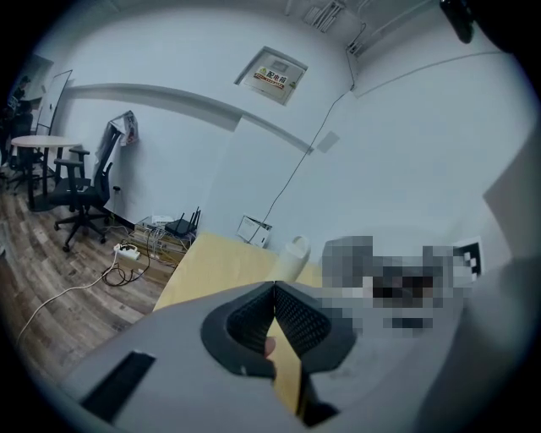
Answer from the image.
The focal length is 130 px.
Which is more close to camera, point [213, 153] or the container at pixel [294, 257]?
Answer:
The container at pixel [294, 257].
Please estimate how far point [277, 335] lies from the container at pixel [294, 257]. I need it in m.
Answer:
0.186 m.
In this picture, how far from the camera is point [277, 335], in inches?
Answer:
8.7 in.
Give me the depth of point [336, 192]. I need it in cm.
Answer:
72.0 cm.
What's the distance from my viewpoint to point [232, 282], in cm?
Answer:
31.9 cm.
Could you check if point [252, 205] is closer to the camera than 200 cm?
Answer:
Yep.
